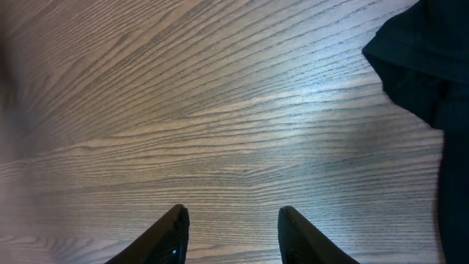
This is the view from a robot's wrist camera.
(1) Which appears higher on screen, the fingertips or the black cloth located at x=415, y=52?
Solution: In the photo, the black cloth located at x=415, y=52 appears higher than the fingertips.
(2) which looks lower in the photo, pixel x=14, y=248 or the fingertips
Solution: In the photo, pixel x=14, y=248 appears lower than the fingertips.
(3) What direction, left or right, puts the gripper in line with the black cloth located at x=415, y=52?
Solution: The answer is right.
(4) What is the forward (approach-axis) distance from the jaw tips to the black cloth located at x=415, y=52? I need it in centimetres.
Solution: It's 10.5 centimeters.
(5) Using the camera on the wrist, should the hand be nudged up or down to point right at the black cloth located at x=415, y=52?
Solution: Camera frame says up.
